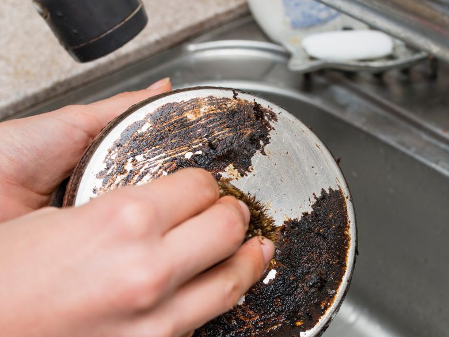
Query: Answer this for the image: the spot at [221, 298] closer to the camera than the spot at [252, 45]?
Result: yes
Query: How far does the white soap bar near [348, 45] lie from the point of view of this shot? I need it in centimeters.
Result: 72.8 centimeters
Query: Give me the direct distance from the white soap bar near [348, 45] to the spot at [68, 141]. I need it in centimeters.
Result: 23.7 centimeters
Query: Where along the depth axis is the spot at [68, 141], counting from the camera? I need it in centimeters.
Result: 63.5 centimeters
Query: How far is the spot at [181, 18] from where the picture was taken? I need it in centimeters.
Result: 82.6 centimeters
Query: Estimate how far the spot at [221, 298] lies from the spot at [252, 45] in the physical scene. I need it in centimeters.
Result: 40.5 centimeters
